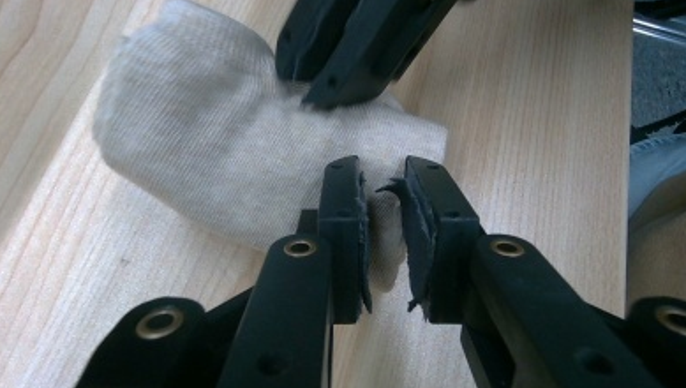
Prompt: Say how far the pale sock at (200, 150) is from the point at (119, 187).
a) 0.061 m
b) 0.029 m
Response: a

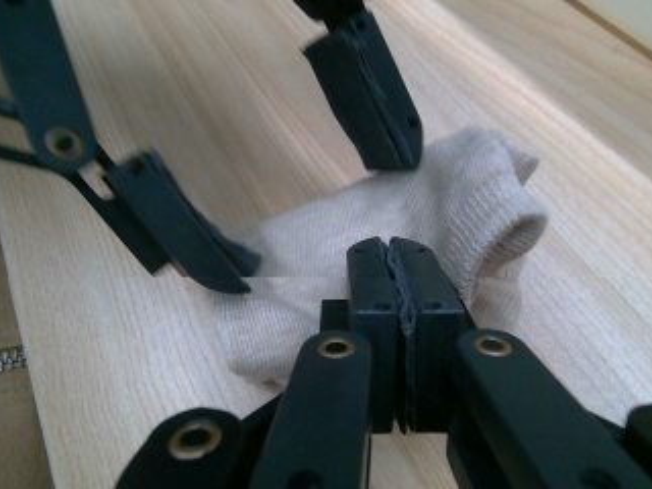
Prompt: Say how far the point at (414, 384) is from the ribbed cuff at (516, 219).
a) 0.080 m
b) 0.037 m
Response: b

